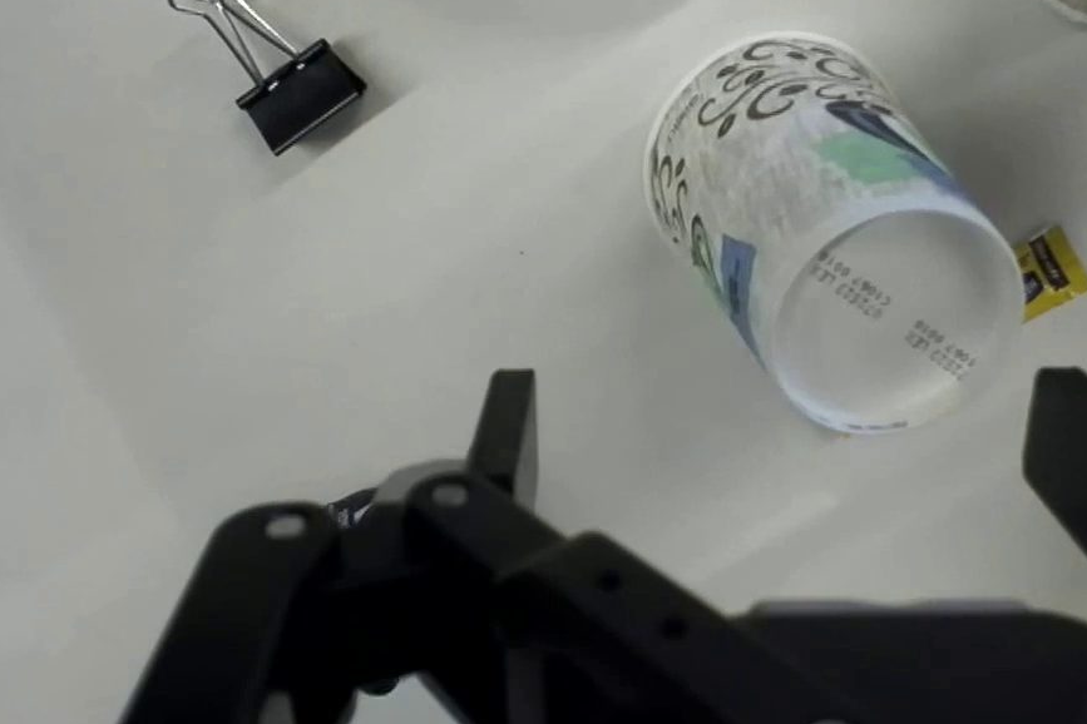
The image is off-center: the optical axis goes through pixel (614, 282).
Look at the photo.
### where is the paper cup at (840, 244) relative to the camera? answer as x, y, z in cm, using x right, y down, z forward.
[5.1, -0.9, 20.8]

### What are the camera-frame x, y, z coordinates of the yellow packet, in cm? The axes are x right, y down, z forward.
[16.1, -0.2, 33.5]

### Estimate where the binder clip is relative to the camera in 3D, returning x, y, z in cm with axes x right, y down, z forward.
[-9.0, -5.8, 27.3]

